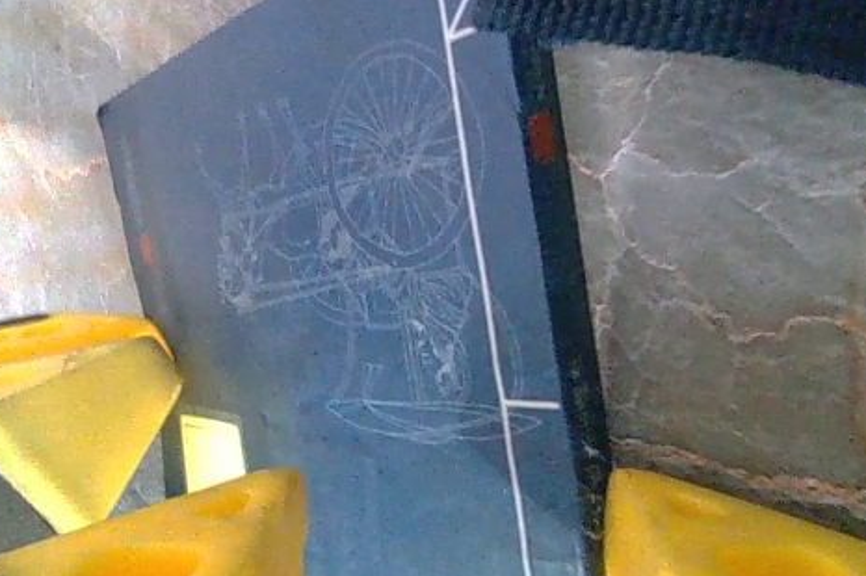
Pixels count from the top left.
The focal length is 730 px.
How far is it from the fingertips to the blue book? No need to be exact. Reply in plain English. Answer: It measures 2 in.
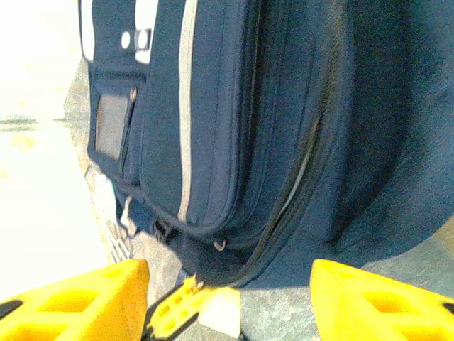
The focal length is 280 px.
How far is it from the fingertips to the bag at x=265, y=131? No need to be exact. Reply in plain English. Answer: It measures 4 in.
